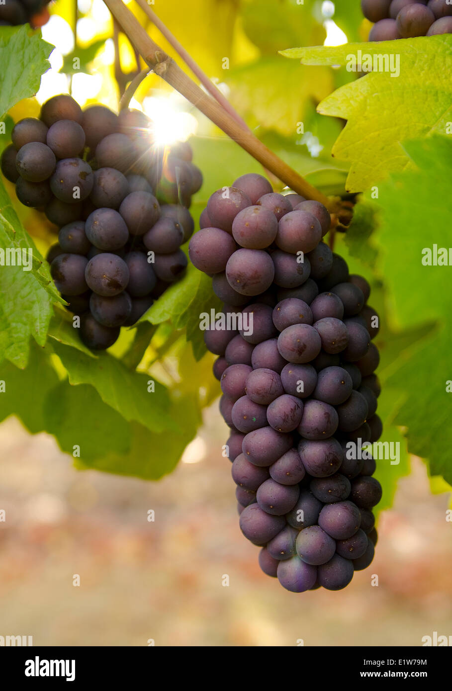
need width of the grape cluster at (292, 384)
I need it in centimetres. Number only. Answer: 5.1
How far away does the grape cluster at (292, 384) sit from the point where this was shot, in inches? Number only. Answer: 11.4
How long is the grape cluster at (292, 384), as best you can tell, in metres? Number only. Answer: 0.138
